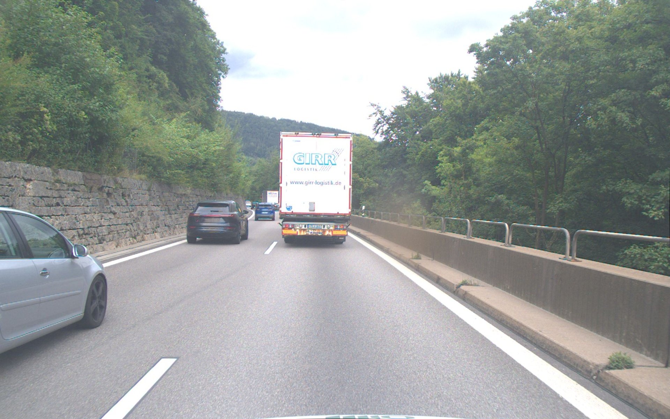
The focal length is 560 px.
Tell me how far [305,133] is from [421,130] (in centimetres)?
3905

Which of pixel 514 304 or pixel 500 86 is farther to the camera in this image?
pixel 500 86

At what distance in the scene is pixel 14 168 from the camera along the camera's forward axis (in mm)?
12231

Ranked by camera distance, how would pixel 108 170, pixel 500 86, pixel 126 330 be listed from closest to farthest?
pixel 126 330 < pixel 108 170 < pixel 500 86

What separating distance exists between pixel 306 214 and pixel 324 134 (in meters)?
2.68

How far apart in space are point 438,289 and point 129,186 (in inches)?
533

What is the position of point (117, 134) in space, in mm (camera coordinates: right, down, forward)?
(-7406, -2250, 18678)

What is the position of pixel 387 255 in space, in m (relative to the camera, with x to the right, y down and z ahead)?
(1.46, 1.47, 17.59)

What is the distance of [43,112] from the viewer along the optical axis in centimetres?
1349

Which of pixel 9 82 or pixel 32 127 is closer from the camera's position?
pixel 9 82

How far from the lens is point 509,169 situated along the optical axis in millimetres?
28789

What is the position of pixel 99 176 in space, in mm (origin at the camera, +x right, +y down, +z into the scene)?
(-7377, -872, 17220)

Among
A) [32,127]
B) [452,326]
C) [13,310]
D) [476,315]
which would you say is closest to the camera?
[13,310]

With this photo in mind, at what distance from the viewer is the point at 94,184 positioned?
1676cm

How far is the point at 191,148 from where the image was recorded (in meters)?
28.2

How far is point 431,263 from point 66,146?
33.8ft

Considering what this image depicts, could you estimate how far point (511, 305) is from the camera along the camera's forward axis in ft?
26.6

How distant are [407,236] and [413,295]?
32.9ft

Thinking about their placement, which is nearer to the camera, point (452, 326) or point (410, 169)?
point (452, 326)

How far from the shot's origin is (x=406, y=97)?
61441 millimetres

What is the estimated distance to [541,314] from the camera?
757 cm

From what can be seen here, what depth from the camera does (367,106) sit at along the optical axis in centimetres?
6156

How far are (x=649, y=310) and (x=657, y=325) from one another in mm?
189
